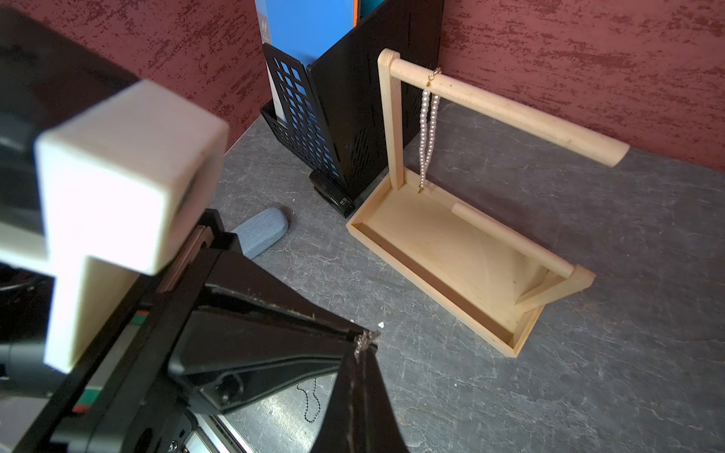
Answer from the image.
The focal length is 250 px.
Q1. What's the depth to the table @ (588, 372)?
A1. approximately 33.8 centimeters

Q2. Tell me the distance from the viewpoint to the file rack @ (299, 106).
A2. approximately 35.6 centimeters

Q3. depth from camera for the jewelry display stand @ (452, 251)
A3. approximately 43.1 centimeters

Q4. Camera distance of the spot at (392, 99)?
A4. approximately 31.9 centimeters

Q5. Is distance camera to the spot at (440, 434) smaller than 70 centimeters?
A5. yes

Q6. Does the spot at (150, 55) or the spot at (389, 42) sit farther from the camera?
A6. the spot at (150, 55)

